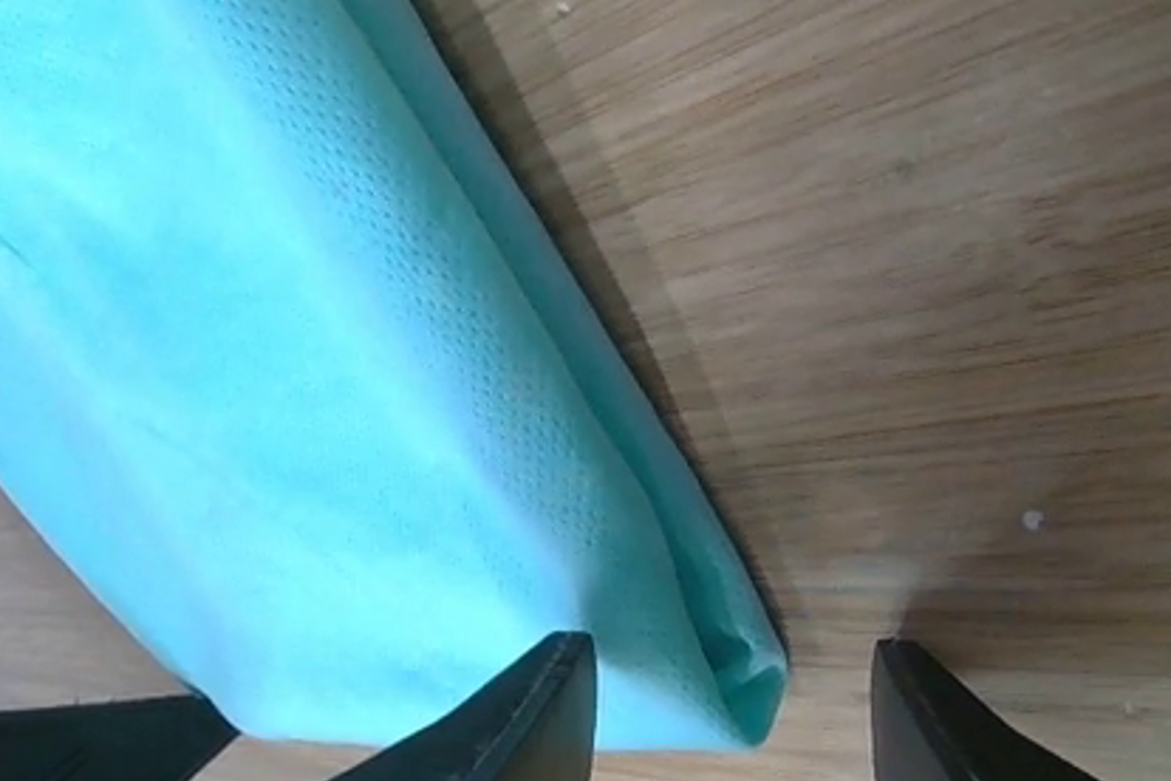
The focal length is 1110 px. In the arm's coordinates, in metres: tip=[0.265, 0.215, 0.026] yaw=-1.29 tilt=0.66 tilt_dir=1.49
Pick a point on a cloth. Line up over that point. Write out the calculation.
Cloth: at (188, 230)
Going straight down, the gripper lands at: (773, 624)
Error right in the image: about -0.101 m
Error up in the image: about 0.037 m
Image right, in the arm's axes = (cos(yaw), sin(yaw)) = (cos(-1.29), sin(-1.29)) = (0.277, -0.961)
Image up, in the arm's axes = (-sin(yaw), cos(yaw)) = (0.961, 0.277)
Move = error right * image right + error up * image up = -0.101 * (0.277, -0.961) + 0.037 * (0.961, 0.277) = (0.008, 0.107) m
Goal = tip + move = (0.265, 0.215) + (0.008, 0.107) = (0.273, 0.322) m
Length of the move = sqrt(0.008^2 + 0.107^2) = 0.107 m
Lined up already (within 0.02 m)? 0.107 >= 0.02, so no
